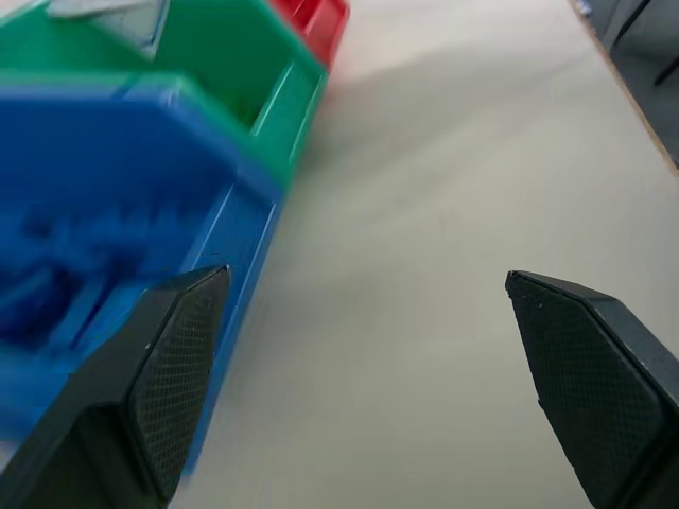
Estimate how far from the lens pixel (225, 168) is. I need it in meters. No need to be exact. 0.18 m
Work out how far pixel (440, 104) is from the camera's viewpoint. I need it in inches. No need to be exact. 12 in
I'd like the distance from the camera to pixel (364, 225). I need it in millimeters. 225 mm
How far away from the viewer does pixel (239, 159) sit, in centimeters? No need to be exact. 18 cm
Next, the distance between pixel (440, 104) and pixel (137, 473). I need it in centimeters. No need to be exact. 29 cm
